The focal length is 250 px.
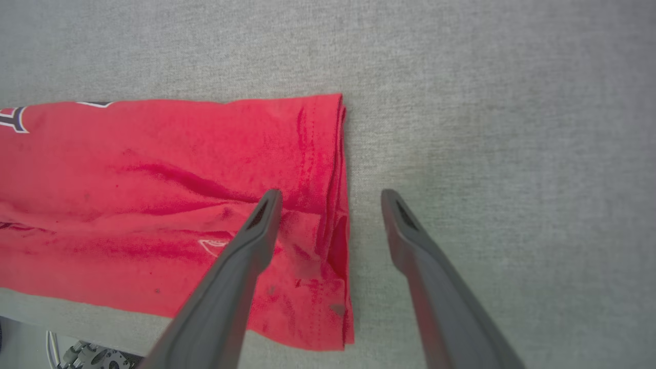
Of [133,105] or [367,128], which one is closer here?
[367,128]

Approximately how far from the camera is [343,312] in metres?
0.126

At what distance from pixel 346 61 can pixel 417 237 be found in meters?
0.099

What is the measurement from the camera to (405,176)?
0.416 ft

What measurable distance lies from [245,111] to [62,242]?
6.63 inches

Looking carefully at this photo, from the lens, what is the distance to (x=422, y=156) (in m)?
0.125

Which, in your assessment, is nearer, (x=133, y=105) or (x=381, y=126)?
(x=381, y=126)

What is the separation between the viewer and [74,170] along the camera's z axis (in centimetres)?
16.2

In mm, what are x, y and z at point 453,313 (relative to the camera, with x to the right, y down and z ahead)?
(31, 32, 60)

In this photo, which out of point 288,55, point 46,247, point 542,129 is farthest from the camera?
point 46,247

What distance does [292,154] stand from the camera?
0.423 ft

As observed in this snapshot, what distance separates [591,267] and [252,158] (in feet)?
0.574

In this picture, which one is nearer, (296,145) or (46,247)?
(296,145)

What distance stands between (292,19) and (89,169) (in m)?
0.161

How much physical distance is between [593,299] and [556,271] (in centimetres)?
2.2

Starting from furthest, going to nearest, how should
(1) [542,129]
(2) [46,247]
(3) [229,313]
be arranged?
1. (2) [46,247]
2. (1) [542,129]
3. (3) [229,313]

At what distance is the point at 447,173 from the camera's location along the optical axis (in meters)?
0.123

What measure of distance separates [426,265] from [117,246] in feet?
0.616

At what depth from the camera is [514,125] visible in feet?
0.385

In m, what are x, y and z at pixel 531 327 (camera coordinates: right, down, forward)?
(0.101, 0.073, 0.119)

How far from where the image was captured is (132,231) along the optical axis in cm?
15.2

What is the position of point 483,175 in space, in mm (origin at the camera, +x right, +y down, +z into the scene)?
(76, -3, 120)

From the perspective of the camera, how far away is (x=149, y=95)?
0.517 feet
